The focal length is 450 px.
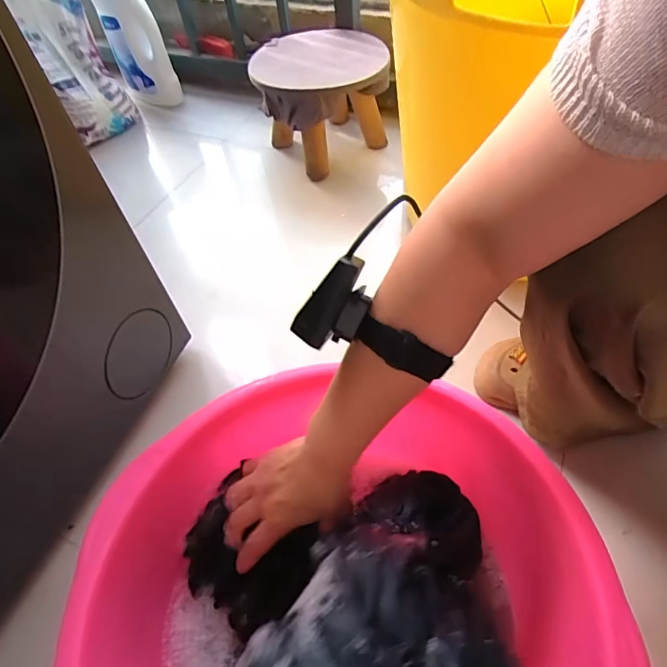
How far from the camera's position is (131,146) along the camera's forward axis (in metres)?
1.12

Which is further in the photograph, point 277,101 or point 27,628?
point 277,101

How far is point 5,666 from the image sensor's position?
0.46 metres

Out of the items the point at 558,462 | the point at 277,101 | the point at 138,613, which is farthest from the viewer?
the point at 277,101

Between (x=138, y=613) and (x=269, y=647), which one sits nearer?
(x=269, y=647)

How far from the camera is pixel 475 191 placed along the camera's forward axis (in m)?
0.25

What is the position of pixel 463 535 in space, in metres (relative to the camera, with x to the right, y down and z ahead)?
(0.123, 0.190, 0.419)

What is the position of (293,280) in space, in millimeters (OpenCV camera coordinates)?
(-85, -118, 1026)

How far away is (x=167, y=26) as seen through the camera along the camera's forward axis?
1.23 metres

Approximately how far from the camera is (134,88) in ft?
3.74

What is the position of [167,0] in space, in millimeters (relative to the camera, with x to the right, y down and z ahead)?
(-397, -806, 1129)

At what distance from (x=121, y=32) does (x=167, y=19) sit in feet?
0.63

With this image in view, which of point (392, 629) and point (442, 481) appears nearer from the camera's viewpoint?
point (392, 629)

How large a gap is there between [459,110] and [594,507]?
18.74 inches

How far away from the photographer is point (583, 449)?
526 mm

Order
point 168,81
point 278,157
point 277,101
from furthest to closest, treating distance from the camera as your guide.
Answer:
point 168,81 → point 278,157 → point 277,101

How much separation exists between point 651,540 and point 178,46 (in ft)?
4.54

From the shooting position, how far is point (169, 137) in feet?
3.66

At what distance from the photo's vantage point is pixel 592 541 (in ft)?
1.05

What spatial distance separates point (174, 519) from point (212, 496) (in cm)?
4.0

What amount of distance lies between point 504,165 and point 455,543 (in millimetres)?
331

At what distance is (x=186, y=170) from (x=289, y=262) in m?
0.37

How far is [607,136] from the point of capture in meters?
0.19
